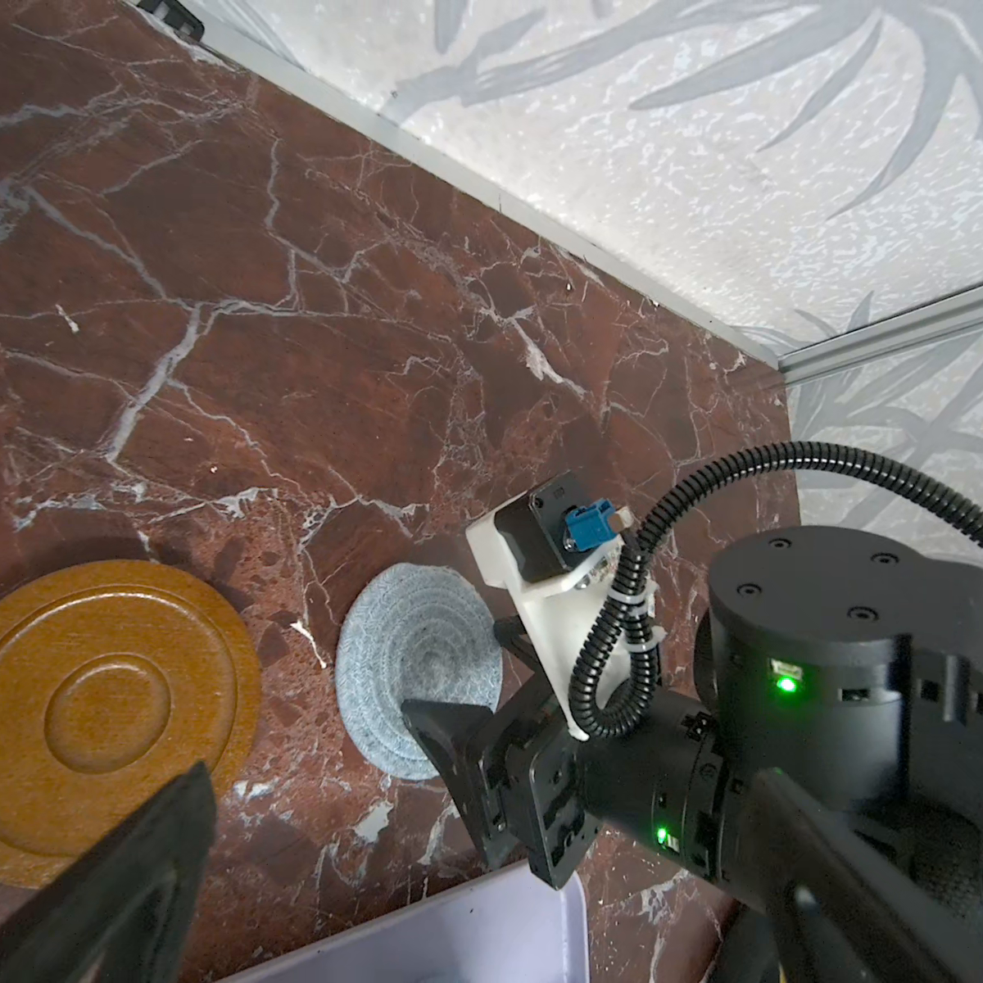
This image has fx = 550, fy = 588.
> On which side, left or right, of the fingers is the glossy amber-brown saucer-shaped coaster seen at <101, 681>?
I'm going with left.
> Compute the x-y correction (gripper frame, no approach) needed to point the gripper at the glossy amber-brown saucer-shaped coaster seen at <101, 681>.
Go 144 millimetres to the left and 70 millimetres down.
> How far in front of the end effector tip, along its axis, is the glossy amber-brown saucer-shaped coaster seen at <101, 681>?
Estimated 101 millimetres.
